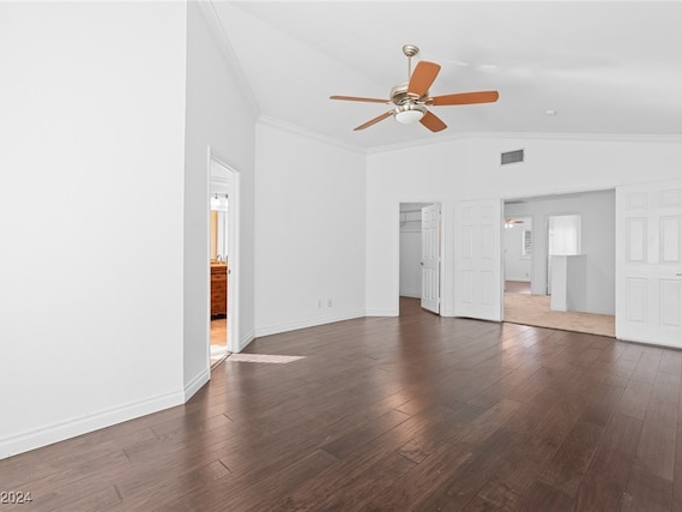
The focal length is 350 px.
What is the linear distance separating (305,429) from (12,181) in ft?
7.76

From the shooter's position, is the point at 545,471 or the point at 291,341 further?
the point at 291,341

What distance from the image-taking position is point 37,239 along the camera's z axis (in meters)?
2.20

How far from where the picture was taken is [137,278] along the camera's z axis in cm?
257

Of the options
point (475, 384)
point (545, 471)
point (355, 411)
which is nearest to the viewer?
point (545, 471)

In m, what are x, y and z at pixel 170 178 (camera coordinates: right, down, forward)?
(-1.30, -0.59, 2.71)

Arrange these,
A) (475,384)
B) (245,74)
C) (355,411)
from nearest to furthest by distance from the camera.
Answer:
1. (355,411)
2. (475,384)
3. (245,74)

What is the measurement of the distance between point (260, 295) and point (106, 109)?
120 inches

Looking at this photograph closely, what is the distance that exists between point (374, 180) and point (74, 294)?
5188 millimetres

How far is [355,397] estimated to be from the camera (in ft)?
9.56

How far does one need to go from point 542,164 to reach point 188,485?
6.01 m

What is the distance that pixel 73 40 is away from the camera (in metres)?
2.31

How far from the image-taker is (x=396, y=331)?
5293mm

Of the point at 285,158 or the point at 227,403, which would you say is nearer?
the point at 227,403

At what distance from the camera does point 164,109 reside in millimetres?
2675

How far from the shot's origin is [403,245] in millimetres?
9399

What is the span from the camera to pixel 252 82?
4.12 meters

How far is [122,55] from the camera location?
2.49 metres

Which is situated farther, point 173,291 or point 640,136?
point 640,136

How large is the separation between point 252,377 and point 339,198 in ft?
11.8

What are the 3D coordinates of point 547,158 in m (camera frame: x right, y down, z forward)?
(3.24, -1.52, 5.45)

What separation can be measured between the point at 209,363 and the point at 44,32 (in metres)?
2.71

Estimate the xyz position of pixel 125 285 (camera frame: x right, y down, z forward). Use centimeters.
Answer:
(-153, 21, 252)
